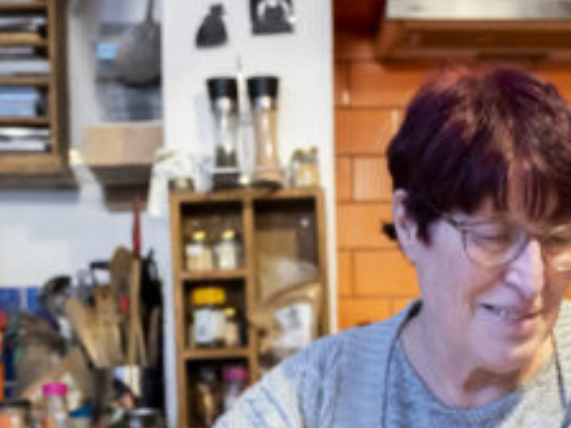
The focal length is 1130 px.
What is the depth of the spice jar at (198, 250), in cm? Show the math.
Opposite edges: (199, 228), (199, 272)
True size ≈ 10.1 cm
Apparent size = 272 - 228 = 44 px
Distance from the camera = focal length * true size / apparent size = 1130 * 10.1 / 44 = 259.4 cm
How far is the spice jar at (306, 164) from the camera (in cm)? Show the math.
Opposite edges: (304, 146), (304, 187)
True size ≈ 9.4 cm
Apparent size = 187 - 146 = 41 px
Distance from the camera = focal length * true size / apparent size = 1130 * 9.4 / 41 = 259.1 cm
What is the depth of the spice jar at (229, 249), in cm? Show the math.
Opposite edges: (227, 228), (227, 270)
True size ≈ 9.9 cm
Apparent size = 270 - 228 = 42 px
Distance from the camera = focal length * true size / apparent size = 1130 * 9.9 / 42 = 266.4 cm
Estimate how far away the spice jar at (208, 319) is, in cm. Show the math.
Opposite edges: (208, 285), (208, 346)
True size ≈ 14.1 cm
Apparent size = 346 - 285 = 61 px
Distance from the camera = focal length * true size / apparent size = 1130 * 14.1 / 61 = 261.2 cm
